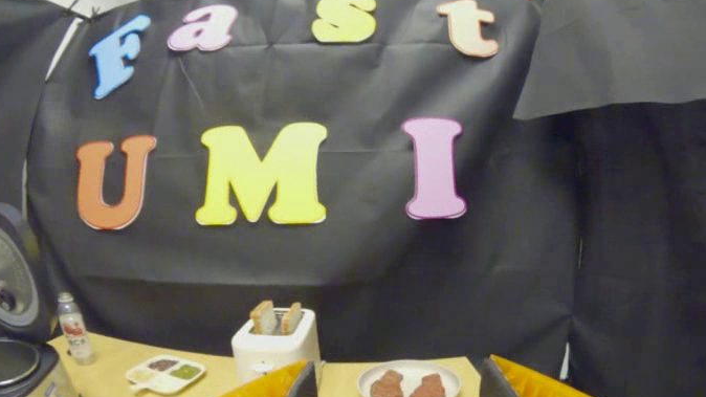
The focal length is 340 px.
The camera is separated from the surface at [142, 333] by 74.3 cm.
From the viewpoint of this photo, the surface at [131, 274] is 75.7 cm away.
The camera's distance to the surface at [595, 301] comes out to 66.3 cm.
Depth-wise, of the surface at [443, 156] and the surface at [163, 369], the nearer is the surface at [163, 369].
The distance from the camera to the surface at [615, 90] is 55.2 cm.
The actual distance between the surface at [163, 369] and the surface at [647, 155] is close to 120.6 cm.
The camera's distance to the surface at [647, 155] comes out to 53.1 cm.
